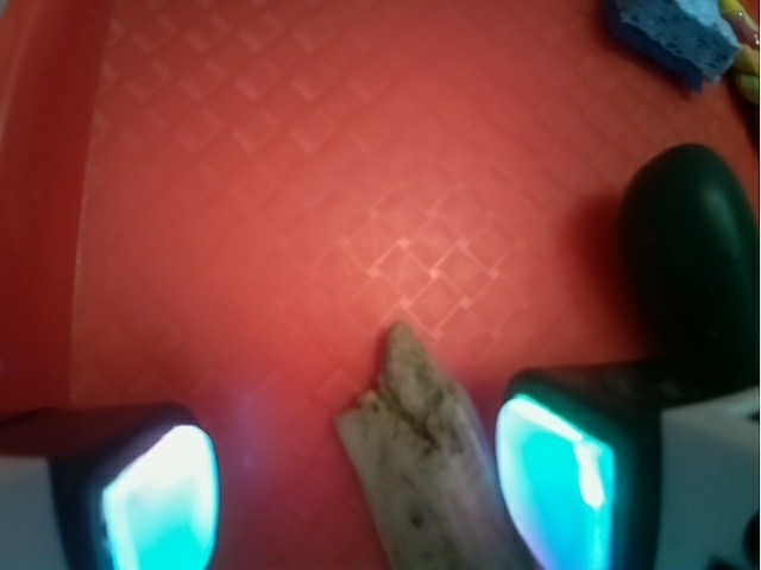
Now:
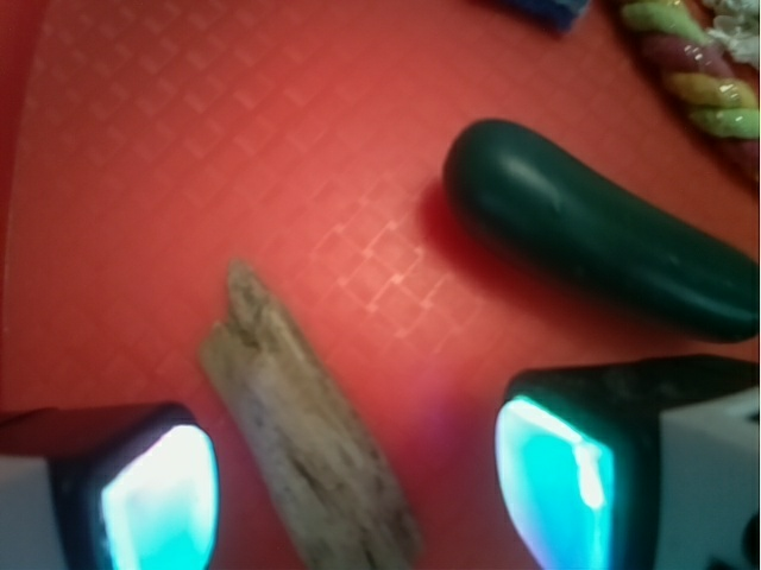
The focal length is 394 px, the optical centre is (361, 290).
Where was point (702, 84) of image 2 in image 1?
out of view
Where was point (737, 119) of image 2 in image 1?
out of view
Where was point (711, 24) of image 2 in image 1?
out of view
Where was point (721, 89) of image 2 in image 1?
out of view
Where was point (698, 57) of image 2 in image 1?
out of view
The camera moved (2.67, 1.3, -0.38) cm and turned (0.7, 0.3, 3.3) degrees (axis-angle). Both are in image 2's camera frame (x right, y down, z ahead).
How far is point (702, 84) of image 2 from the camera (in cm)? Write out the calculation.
Match in image 1: out of view, so can't triangulate
Depth by eye ~ 8.9 cm
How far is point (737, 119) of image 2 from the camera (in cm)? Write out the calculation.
Match in image 1: out of view, so can't triangulate
Depth by eye ~ 8.7 cm
